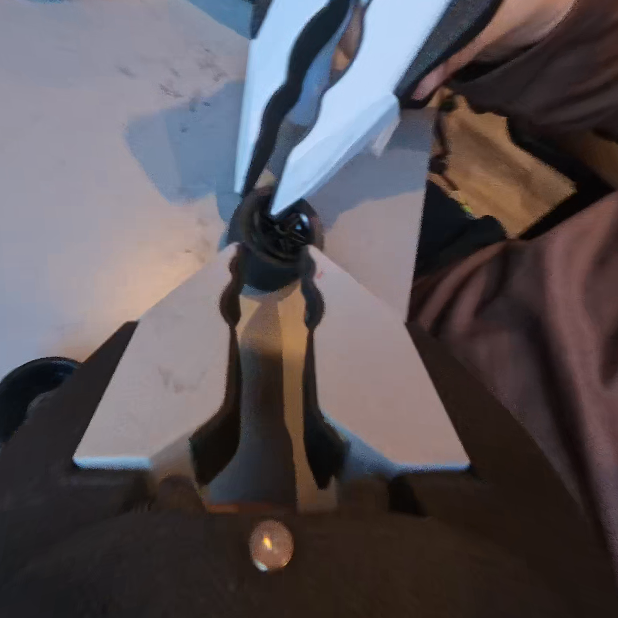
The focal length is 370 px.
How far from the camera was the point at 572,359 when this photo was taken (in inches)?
7.98

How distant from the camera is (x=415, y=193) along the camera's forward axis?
249 millimetres

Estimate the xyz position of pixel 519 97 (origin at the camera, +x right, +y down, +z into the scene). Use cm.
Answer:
(13.8, -14.2, 25.3)

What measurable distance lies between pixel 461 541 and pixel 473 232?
1.201 feet

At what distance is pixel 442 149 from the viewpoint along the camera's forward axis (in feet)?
4.510

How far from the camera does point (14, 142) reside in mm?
137

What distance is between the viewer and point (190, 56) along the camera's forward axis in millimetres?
194

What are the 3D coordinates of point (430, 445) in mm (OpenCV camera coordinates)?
(21, 24, 70)

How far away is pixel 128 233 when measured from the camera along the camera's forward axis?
0.493 ft

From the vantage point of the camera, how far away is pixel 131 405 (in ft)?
0.235

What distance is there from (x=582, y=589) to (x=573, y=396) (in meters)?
0.168

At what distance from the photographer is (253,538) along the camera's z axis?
0.053 m

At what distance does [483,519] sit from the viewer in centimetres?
6.1

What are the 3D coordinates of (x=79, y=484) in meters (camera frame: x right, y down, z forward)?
(-0.038, 0.028, 0.059)
